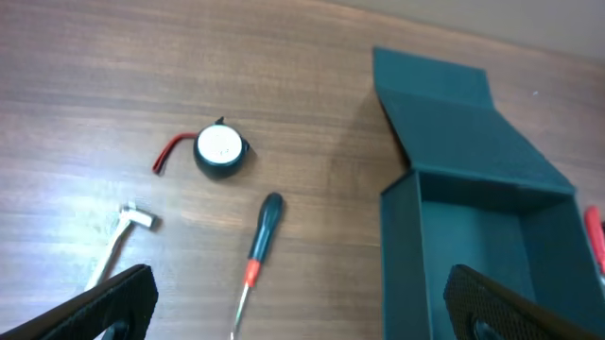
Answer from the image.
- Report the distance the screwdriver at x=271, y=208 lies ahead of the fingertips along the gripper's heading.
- 20.3 centimeters.
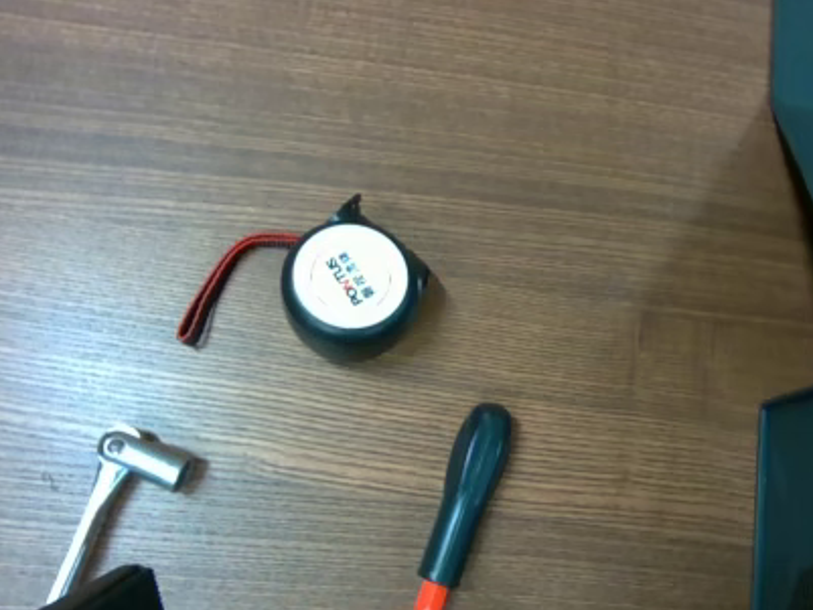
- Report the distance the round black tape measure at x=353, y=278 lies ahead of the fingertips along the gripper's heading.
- 17.4 centimeters.
